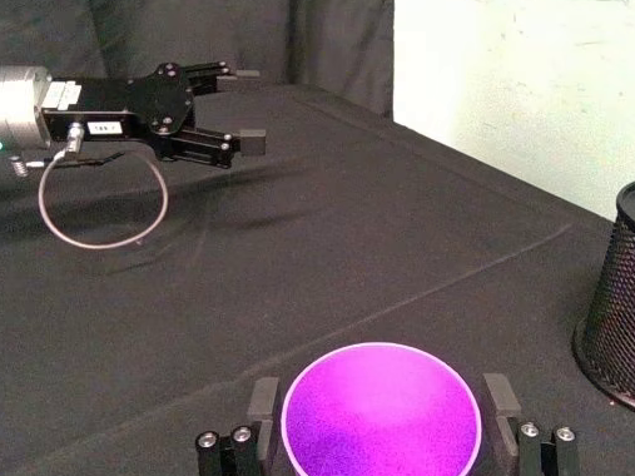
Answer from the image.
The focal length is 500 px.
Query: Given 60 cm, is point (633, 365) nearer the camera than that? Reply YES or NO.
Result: YES.
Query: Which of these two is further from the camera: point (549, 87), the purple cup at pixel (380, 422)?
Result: point (549, 87)
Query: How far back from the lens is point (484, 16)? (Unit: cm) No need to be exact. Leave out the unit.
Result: 83
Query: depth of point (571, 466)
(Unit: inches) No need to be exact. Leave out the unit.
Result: 5
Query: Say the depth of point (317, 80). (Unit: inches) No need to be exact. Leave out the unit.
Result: 35
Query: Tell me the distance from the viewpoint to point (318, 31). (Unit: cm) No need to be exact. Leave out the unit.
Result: 86
